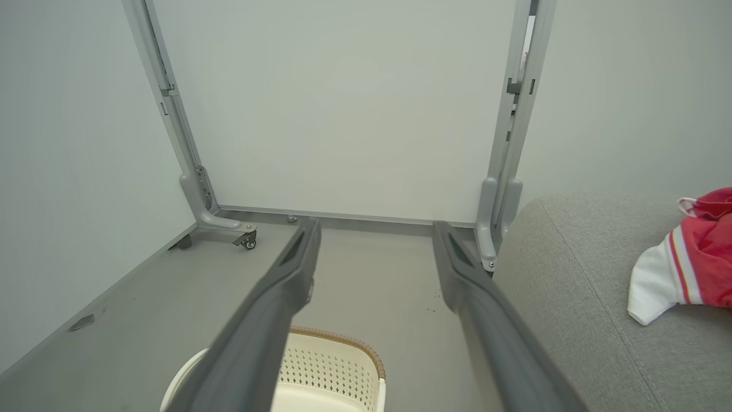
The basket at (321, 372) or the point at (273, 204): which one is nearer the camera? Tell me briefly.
The basket at (321, 372) is nearer the lens.
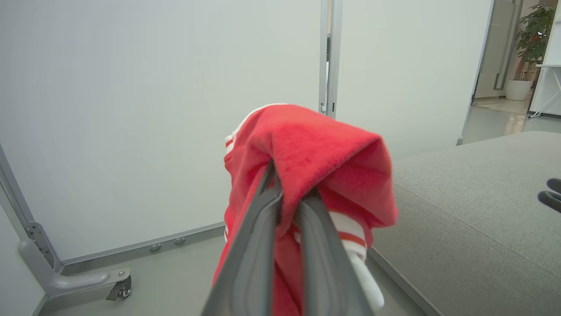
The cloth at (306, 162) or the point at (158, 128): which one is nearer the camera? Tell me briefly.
The cloth at (306, 162) is nearer the lens.
